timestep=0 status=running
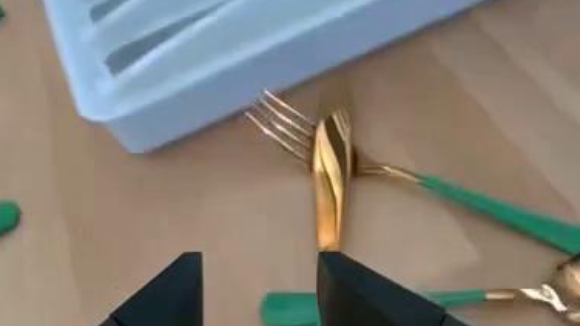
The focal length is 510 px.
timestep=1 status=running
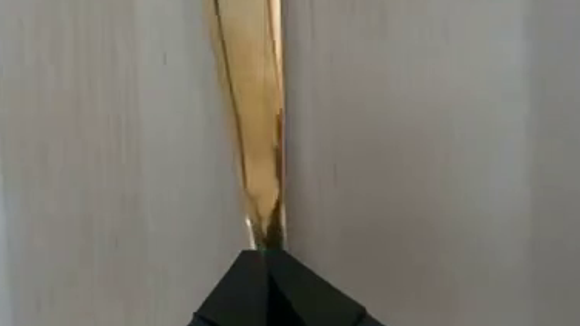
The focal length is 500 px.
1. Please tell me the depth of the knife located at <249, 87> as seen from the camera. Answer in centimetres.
12.3 cm
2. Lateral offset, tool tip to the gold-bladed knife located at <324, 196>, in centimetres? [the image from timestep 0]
4.4 cm to the right
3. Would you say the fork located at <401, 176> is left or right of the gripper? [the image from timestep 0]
right
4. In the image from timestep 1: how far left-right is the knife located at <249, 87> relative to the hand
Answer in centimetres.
0.3 cm to the left
